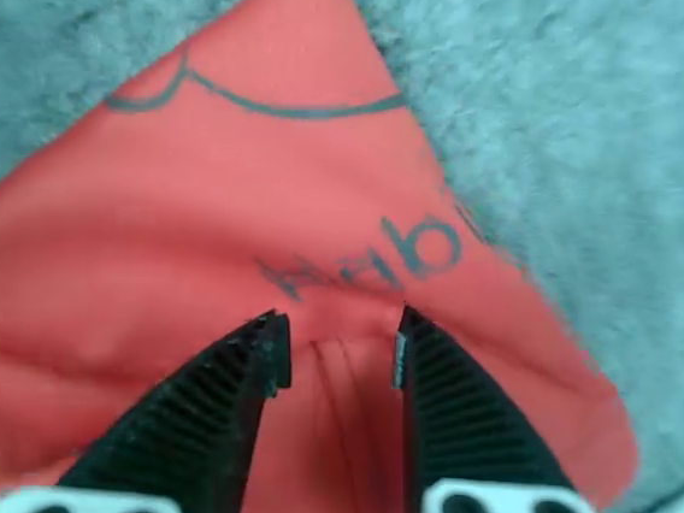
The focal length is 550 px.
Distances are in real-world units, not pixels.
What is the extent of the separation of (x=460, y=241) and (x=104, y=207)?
89 mm

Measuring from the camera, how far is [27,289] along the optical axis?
0.134m

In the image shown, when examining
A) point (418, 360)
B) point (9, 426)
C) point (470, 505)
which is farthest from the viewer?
point (9, 426)

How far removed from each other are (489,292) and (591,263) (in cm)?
3.9

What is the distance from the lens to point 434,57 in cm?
13.9

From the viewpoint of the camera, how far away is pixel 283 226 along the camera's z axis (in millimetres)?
136

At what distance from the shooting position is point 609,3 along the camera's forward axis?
5.47 inches

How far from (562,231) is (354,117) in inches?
2.80

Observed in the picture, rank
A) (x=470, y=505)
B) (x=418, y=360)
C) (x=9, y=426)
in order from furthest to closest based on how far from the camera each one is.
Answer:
(x=9, y=426)
(x=418, y=360)
(x=470, y=505)

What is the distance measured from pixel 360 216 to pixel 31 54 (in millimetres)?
89

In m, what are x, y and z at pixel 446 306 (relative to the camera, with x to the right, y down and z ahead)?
(0.027, 0.013, 0.146)

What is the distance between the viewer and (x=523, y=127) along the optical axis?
5.80 inches

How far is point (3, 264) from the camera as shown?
132mm

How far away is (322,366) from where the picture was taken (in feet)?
0.489

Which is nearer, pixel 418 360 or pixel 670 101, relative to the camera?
pixel 418 360

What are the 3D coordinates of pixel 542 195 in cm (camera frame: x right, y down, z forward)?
(5.6, -1.7, 15.4)

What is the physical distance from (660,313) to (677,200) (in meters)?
0.036

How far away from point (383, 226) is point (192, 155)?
0.164 feet

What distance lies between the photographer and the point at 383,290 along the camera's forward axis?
0.145 m

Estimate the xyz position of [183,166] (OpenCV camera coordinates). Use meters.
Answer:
(-0.038, -0.022, 0.131)

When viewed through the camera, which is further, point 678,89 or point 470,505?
point 678,89

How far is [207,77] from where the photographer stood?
127 mm
